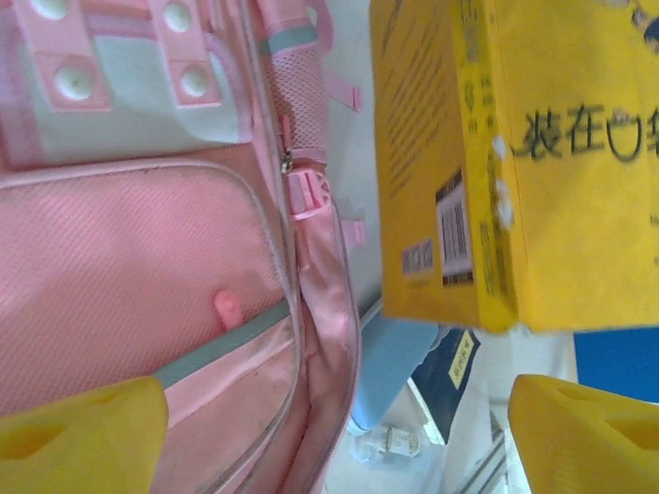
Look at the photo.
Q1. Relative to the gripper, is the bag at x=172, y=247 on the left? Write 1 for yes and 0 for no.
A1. 1

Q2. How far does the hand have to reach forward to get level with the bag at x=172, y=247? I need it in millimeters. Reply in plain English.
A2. The fingertips would draw level with the bag at x=172, y=247 after a forward move of 104 mm.

